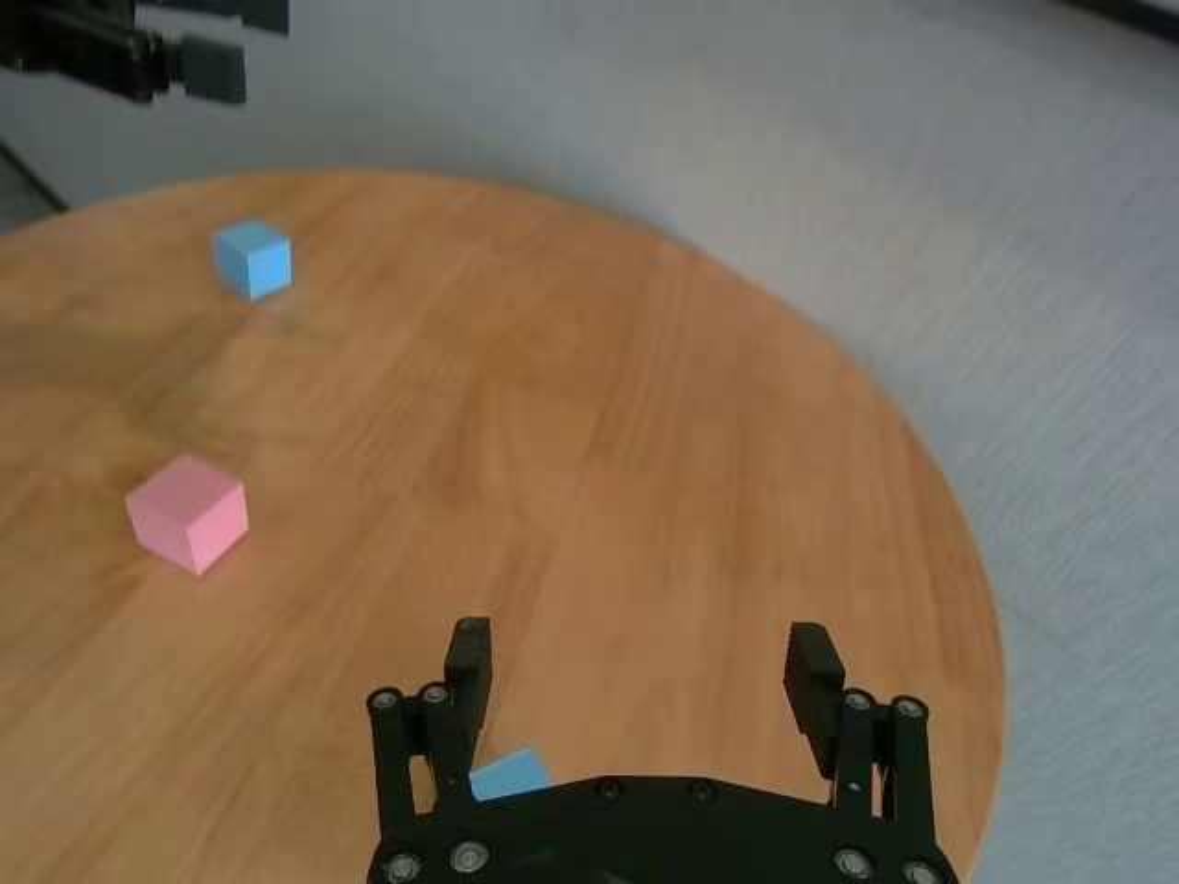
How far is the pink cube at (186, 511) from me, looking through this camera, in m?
0.281

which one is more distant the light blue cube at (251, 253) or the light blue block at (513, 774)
light blue cube

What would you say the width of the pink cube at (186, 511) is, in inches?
1.7

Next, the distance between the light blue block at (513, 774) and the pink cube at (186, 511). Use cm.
16.1

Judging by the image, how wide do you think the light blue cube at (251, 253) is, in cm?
4.2

